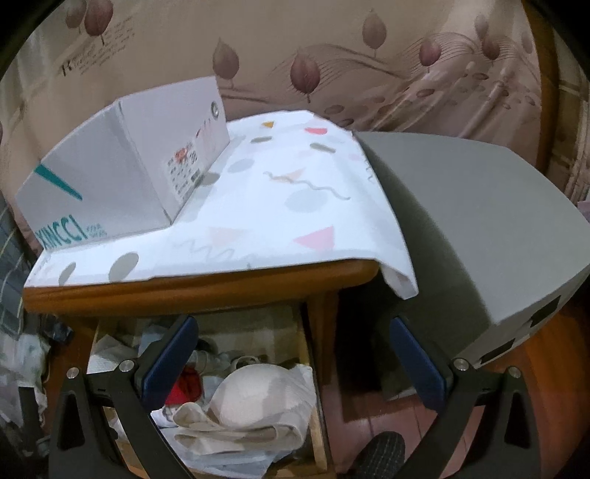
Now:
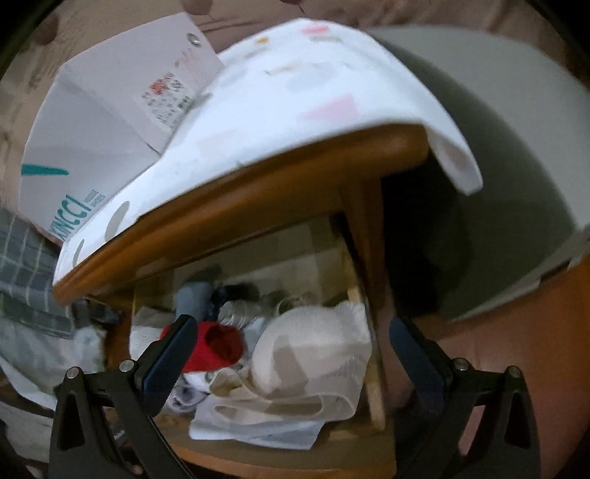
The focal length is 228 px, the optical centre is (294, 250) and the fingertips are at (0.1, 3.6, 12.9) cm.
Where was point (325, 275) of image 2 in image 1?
[280, 345]
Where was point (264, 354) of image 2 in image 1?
[226, 394]
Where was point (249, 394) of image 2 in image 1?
[209, 427]
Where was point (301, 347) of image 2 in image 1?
[259, 391]
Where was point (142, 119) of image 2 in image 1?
[164, 186]
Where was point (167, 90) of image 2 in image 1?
[186, 160]
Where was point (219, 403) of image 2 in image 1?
[180, 432]
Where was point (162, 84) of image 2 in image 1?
[183, 153]
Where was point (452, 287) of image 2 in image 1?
[394, 367]
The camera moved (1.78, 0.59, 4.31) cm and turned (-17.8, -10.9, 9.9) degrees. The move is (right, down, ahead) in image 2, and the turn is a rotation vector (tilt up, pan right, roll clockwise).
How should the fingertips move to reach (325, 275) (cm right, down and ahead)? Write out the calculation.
In image 1: (280, 345)
Lens distortion: small
Without the rotation = (280, 345) rotated by (17.8, 10.9, -9.9) degrees = (333, 267)
Shift in x = 333 - 325 = 8 px, too small to triangulate
Depth ~ 29.2 cm
Right of the camera = (x - centre x) * depth / focal length = (325 - 294) * 29.2 / 228 = 4.0 cm
Down from the camera = (y - centre y) * depth / focal length = (275 - 250) * 29.2 / 228 = 3.2 cm
From the fingertips = (right, down, depth) - fingertips = (4.0, 3.2, 29.2) - (0.1, 3.6, 12.9) = (3.9, -0.4, 16.3) cm
Is that point where the fingertips would close? no
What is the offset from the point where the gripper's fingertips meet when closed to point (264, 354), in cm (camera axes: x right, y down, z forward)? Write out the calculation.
In image 1: (226, 394)
Lens distortion: too large to triangulate
Depth ~ 17.3 cm
Right of the camera ~ -2.5 cm
Down from the camera ~ 8.6 cm
From the fingertips = (right, down, depth) - fingertips = (-2.5, 8.6, 17.3) - (0.1, 3.6, 12.9) = (-2.6, 5.0, 4.4) cm
Is that point where the fingertips would close? no
